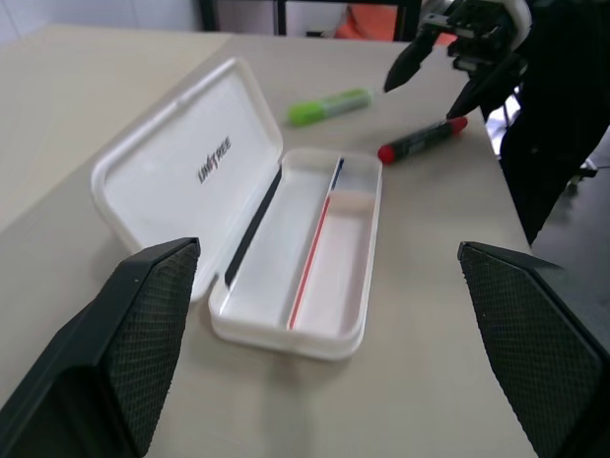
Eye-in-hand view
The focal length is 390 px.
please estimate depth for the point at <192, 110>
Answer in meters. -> Maybe 0.244 m.
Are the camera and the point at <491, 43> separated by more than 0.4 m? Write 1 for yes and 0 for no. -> 0
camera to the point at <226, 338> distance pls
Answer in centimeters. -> Approximately 22.4 cm.
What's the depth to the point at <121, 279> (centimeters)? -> Around 7.2 cm.
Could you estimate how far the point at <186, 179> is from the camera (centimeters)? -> That's 23.6 cm.
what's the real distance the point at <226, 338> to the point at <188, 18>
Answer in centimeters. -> Estimated: 98.7 cm.
